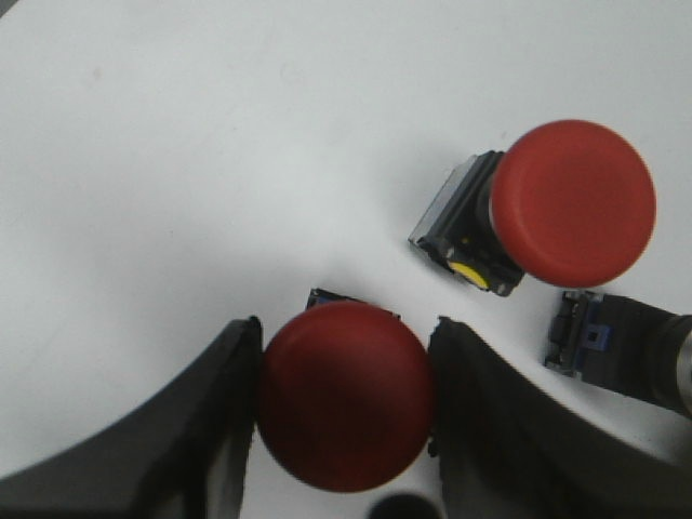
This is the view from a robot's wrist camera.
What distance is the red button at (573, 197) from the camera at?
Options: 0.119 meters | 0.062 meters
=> 0.119 meters
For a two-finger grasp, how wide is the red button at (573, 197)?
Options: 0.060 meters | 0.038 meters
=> 0.038 meters
